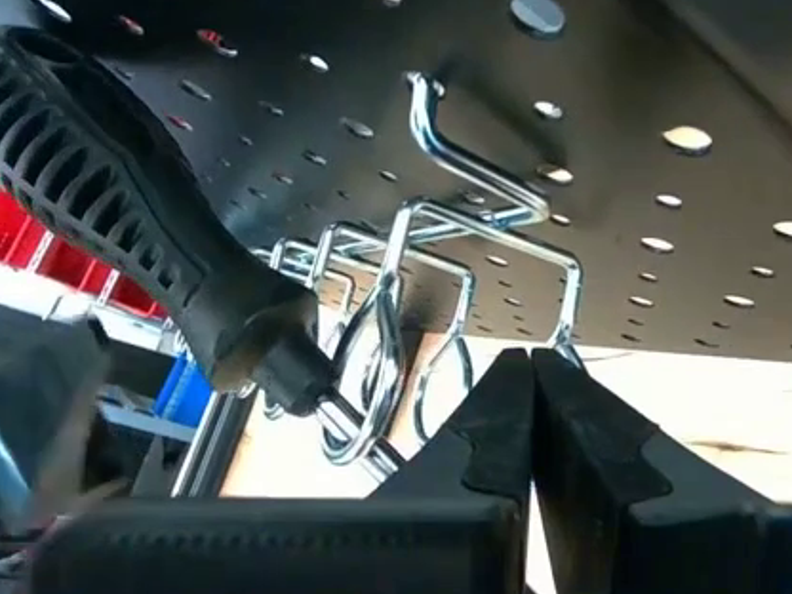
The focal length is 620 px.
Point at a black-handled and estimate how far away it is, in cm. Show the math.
Location: (73, 145)
Edge pixels: (96, 256), (186, 161)
Size in pixels = √((186 - 96)² + (256 - 161)²) = 131 px
Physical size ≈ 2.4 cm
Distance = focal length × physical size / size in pixels = 620 × 2.4 / 131 = 11.4 cm
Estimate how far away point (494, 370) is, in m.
0.094
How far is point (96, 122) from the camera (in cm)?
10.8
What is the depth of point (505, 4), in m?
0.066
